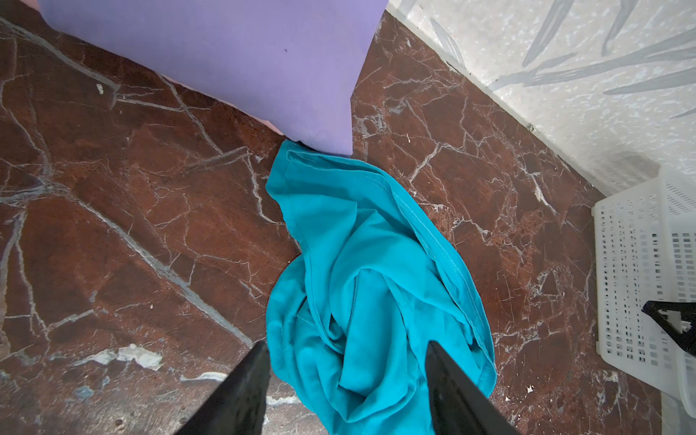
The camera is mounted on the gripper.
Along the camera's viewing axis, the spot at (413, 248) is 26.0 cm out.
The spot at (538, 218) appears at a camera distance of 42.2 cm.
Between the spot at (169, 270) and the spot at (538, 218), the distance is 53.3 cm.
